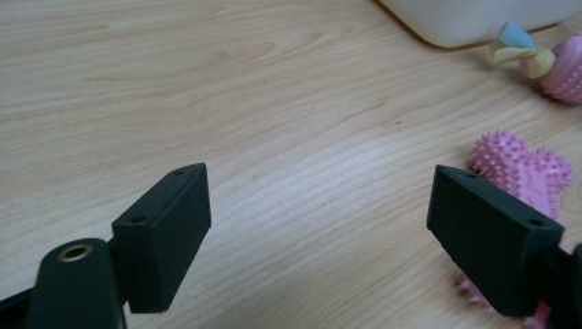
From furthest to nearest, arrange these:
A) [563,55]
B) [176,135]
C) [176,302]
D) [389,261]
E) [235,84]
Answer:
[563,55]
[235,84]
[176,135]
[389,261]
[176,302]

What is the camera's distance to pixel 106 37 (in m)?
0.227

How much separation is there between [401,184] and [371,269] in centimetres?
6.2

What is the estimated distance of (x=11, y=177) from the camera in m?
0.157

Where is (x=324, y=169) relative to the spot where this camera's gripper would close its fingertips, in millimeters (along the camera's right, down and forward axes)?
(12, -5, 78)

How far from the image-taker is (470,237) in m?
0.077

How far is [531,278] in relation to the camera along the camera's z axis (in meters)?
0.064

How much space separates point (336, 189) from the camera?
0.185m

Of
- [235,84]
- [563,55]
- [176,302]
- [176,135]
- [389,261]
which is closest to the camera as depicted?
[176,302]

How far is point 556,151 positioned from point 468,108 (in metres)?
0.073

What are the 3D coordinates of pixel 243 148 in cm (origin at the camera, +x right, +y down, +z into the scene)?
(-3.0, -1.0, 19.0)

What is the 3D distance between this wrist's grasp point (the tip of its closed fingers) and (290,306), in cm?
6.9

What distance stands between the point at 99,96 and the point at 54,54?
55mm

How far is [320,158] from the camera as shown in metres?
0.196

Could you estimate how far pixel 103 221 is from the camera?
0.499 ft

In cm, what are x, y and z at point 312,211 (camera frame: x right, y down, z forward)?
(1.2, 2.7, 17.4)

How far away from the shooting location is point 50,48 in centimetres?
21.1

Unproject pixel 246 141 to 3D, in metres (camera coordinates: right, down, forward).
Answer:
(-0.029, -0.015, 0.193)

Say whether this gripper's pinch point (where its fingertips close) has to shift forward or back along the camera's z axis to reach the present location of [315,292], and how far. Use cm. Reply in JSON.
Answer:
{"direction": "forward", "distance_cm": 3.6}

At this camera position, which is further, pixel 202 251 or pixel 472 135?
pixel 472 135

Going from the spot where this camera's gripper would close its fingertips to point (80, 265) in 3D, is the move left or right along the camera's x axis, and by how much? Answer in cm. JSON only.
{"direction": "left", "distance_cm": 5.0}

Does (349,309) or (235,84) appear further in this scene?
(235,84)

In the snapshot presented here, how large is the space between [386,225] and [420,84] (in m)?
0.142

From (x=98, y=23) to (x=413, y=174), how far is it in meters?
0.265

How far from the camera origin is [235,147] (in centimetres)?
19.0

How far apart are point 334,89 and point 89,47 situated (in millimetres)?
185
